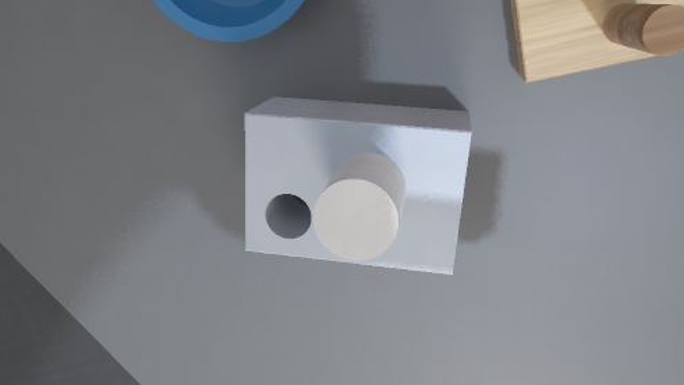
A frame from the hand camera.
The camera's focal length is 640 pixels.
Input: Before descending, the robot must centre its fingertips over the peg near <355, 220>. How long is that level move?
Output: 4 cm.
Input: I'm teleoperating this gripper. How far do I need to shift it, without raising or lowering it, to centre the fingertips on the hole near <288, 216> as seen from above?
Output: 4 cm.
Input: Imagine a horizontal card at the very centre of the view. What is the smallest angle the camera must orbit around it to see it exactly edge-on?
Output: 71°.
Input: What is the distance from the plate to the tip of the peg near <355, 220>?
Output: 3 cm.
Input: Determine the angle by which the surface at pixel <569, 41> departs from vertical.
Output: 90°.
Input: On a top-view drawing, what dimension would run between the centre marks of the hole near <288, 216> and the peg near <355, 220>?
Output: 3 cm.
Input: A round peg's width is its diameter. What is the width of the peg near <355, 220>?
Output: 2 cm.
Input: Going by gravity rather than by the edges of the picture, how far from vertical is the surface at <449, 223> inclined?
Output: 90°.
